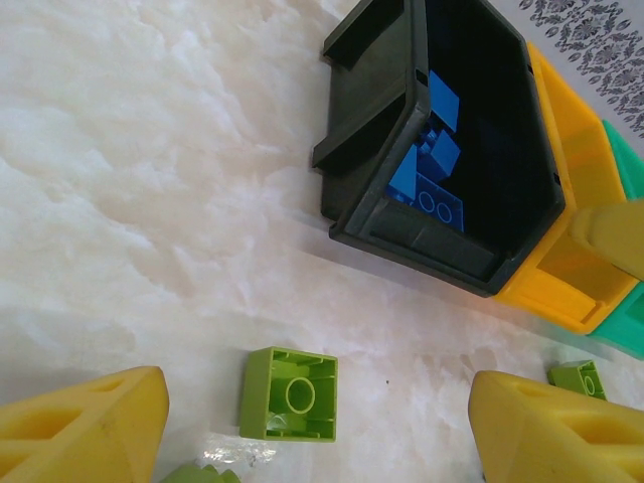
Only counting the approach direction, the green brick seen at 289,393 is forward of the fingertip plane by 44 mm.
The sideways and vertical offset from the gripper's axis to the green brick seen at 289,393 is 11 mm to the left and 49 mm down.
